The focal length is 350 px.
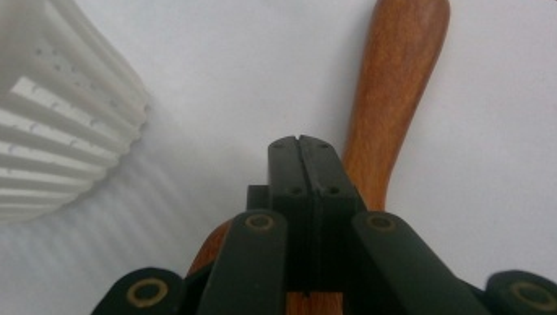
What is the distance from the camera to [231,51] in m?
0.150

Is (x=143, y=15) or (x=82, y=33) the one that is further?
(x=143, y=15)

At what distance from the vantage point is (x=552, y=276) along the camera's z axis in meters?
0.139

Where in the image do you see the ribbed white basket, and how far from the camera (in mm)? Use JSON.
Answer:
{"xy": [21, 117], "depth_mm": 71}

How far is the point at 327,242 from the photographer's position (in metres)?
0.078

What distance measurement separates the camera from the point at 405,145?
0.479ft

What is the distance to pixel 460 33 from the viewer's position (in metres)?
0.154

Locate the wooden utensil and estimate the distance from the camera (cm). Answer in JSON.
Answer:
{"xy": [397, 77], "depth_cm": 13.2}

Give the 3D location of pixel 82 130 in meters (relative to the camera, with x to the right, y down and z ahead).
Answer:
(-0.054, -0.007, 0.095)

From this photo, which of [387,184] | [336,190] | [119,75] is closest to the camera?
[336,190]

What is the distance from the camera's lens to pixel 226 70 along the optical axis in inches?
5.83

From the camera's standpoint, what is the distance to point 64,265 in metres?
0.134

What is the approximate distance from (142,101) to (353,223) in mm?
94

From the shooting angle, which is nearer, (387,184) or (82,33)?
(82,33)

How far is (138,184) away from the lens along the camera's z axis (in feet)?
0.458

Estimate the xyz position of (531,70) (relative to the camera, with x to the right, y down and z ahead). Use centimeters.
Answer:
(10.7, -3.7, 15.2)

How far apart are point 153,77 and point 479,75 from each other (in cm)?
13.8

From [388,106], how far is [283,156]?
0.186 feet

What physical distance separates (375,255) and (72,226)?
0.123 metres
